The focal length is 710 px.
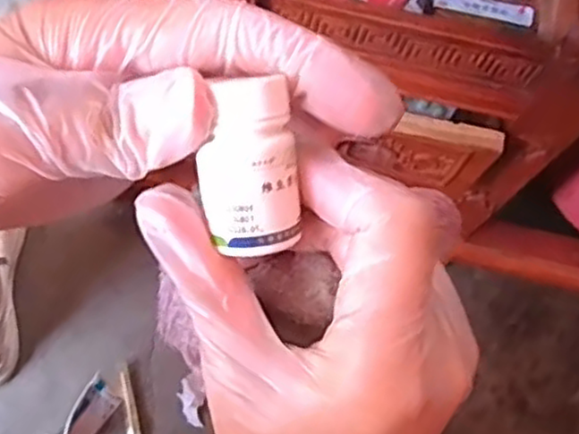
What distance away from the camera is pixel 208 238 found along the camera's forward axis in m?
0.195

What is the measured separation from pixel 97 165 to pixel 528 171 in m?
0.504

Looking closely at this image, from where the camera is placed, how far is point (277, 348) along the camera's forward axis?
198 mm

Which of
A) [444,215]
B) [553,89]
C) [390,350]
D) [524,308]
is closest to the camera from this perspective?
[390,350]

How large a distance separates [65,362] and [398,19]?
555 millimetres

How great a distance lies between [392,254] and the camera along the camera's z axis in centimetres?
18.0

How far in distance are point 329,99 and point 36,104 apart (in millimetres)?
75

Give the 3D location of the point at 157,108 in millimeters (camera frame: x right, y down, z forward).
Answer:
(-35, -28, 186)

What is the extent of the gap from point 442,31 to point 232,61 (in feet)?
1.100

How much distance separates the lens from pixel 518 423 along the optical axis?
868 mm

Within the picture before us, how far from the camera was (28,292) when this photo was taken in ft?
2.816

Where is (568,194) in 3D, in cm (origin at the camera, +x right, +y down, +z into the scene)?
(28.5, -2.1, 76.4)

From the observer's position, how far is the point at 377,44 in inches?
20.21

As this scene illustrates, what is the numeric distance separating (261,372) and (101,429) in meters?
0.669

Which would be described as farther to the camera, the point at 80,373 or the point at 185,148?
the point at 80,373

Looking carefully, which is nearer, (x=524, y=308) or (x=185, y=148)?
(x=185, y=148)

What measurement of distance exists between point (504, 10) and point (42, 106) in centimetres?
45.3

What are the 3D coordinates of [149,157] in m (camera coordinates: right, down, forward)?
(-0.038, -0.016, 0.191)

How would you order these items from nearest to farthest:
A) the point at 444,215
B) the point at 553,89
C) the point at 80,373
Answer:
the point at 444,215 → the point at 553,89 → the point at 80,373

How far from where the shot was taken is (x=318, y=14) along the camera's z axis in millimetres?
499

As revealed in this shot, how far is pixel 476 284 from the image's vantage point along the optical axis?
93.0cm

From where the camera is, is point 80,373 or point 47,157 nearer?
point 47,157

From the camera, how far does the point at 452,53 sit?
1.672 feet
